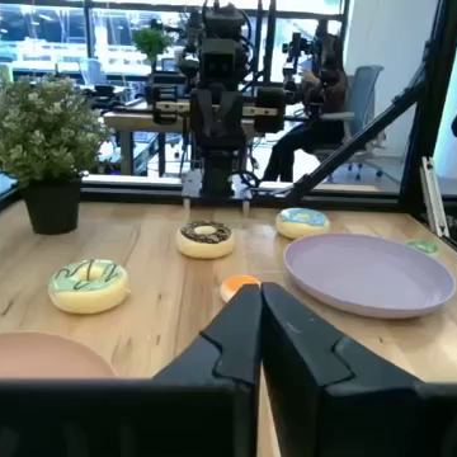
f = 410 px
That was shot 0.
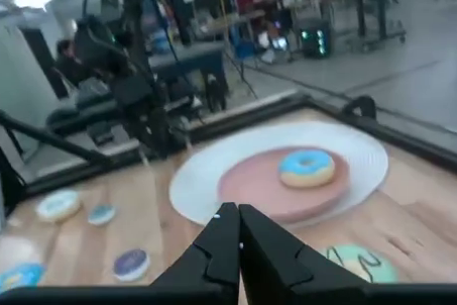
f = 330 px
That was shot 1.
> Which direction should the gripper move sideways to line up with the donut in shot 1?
right
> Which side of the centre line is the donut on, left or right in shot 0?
left
